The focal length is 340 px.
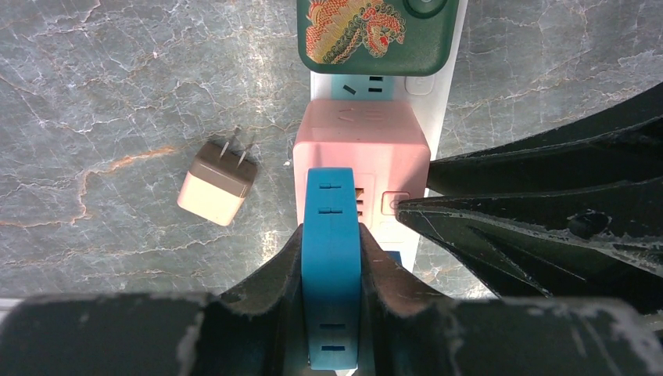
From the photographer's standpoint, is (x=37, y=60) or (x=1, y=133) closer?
(x=37, y=60)

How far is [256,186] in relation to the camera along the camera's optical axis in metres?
0.255

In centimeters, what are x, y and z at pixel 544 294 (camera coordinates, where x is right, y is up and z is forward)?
(7.4, -3.8, 12.0)

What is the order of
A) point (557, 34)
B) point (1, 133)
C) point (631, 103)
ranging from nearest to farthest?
point (631, 103)
point (557, 34)
point (1, 133)

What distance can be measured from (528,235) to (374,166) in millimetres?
64

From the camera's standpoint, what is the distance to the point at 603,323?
3.3 centimetres

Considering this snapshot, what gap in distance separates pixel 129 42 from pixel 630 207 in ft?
0.818

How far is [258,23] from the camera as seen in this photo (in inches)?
7.76

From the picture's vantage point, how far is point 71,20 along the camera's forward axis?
0.197 metres

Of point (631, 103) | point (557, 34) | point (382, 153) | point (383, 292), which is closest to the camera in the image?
point (383, 292)

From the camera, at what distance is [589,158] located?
0.351 feet

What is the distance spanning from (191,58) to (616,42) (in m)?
0.259

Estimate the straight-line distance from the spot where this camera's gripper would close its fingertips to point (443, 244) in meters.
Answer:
0.050

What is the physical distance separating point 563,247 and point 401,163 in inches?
2.59

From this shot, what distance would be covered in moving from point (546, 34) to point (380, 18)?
14.3 centimetres

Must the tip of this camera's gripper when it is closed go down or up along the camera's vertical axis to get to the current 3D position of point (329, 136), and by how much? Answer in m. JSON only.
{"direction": "up", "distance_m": 0.041}

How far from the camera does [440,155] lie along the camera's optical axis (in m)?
0.242

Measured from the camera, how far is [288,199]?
0.262m

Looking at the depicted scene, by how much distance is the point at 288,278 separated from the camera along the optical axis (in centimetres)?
8.9

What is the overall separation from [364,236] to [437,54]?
0.071 m

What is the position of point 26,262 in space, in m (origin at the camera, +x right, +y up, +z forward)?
(-0.276, -0.065, 0.297)

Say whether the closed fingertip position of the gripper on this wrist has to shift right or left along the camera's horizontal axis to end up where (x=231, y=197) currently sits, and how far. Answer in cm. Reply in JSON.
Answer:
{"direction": "left", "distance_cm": 7.0}

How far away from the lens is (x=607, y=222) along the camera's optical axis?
0.084 m

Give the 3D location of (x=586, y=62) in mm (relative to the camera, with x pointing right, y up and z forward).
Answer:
(156, 79, 208)

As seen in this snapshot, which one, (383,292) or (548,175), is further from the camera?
(548,175)

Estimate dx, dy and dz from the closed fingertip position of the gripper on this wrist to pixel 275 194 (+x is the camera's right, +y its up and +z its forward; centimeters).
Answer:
(-4.5, 1.4, 11.0)

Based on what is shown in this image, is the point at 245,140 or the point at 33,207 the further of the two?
the point at 33,207
